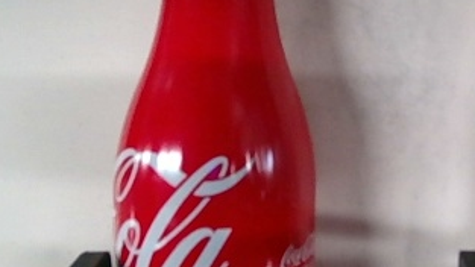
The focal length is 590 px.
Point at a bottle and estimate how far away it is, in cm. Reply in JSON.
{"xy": [213, 173], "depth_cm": 13.0}
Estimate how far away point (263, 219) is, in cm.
13.3
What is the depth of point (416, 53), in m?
0.17
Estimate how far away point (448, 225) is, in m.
0.17
